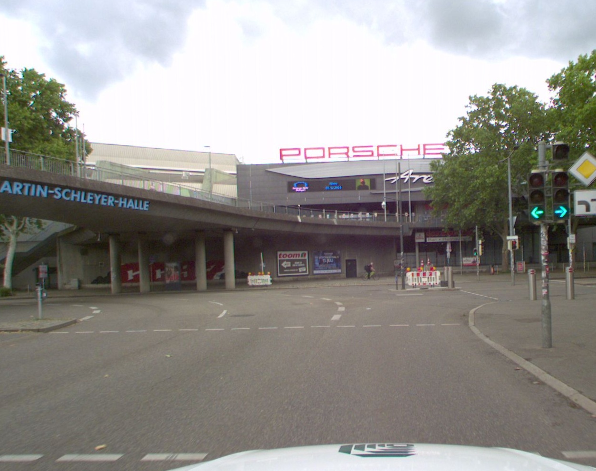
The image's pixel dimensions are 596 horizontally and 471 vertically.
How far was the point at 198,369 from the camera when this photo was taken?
24.1ft

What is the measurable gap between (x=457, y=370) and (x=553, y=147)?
4078 mm

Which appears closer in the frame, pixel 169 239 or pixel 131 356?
pixel 131 356

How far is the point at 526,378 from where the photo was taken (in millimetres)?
5647

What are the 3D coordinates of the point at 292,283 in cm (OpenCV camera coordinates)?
(-32, 471, 4572)

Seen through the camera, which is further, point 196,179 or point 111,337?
point 196,179

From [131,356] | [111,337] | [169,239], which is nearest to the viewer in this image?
[131,356]

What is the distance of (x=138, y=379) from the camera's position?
6.91 meters

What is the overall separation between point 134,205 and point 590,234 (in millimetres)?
60418

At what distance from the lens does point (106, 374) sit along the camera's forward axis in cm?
740

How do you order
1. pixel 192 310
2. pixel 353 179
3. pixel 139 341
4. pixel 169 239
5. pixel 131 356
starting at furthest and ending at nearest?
pixel 353 179, pixel 169 239, pixel 192 310, pixel 139 341, pixel 131 356

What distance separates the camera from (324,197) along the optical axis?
64725 mm

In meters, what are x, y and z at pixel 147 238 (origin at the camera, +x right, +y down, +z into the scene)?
(-12.74, 0.39, 42.91)

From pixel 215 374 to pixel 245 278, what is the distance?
43453mm

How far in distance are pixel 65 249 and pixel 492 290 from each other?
4503cm

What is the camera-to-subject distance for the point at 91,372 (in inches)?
303

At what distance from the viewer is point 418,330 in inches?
426

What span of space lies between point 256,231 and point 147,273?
33.3ft

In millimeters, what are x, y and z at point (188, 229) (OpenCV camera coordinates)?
(-9049, -380, 41801)

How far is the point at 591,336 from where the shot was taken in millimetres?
8116

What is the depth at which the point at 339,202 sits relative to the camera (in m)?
64.4

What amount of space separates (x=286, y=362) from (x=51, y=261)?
2291 inches

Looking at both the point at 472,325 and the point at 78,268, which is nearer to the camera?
the point at 472,325
